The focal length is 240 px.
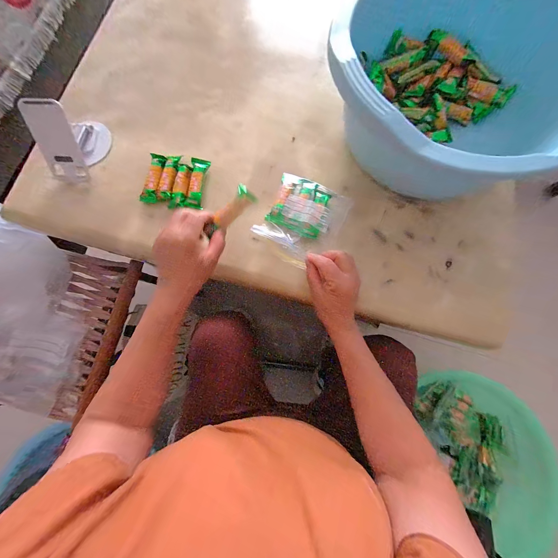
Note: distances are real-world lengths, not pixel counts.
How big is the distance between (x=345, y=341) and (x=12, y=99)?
4.109 feet

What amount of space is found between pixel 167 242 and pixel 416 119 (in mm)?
418

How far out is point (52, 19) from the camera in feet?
2.720

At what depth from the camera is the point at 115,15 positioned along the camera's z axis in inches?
20.57

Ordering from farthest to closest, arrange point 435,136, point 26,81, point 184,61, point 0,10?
point 26,81 → point 0,10 → point 184,61 → point 435,136

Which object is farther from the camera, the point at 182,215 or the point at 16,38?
the point at 16,38

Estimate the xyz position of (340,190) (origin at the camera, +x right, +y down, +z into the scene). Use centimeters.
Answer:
(11.1, -16.0, 43.9)

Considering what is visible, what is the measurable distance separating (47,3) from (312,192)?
118.4 cm

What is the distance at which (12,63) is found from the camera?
763 mm

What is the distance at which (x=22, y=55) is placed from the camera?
0.784m

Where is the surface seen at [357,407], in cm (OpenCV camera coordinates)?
(11.1, 18.1, 34.3)

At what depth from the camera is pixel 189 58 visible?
1.713 feet

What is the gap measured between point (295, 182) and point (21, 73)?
42.57 inches

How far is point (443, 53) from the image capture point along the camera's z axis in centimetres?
40.3

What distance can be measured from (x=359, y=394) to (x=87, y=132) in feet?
2.074

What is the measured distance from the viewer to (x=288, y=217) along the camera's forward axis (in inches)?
15.84

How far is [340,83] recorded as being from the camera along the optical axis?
0.970ft

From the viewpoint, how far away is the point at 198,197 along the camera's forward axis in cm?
41.8

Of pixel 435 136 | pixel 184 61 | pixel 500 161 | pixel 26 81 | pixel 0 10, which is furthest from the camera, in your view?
pixel 26 81

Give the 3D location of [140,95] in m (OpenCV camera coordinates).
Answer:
(-0.284, -0.376, 0.499)

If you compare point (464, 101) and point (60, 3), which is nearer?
point (464, 101)
